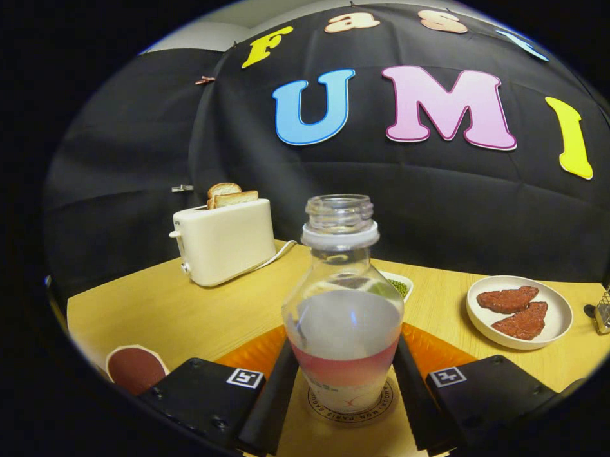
As the crow flies, the point at [453, 158] to the orange mat near [440, 351] is 48.2 centimeters.
Of the orange mat near [440, 351] and the cream toaster near [224, 245], nearest the camera position is the orange mat.
Taking depth into account, the cream toaster near [224, 245] and the point at [413, 259] are 44.9 centimeters apart.
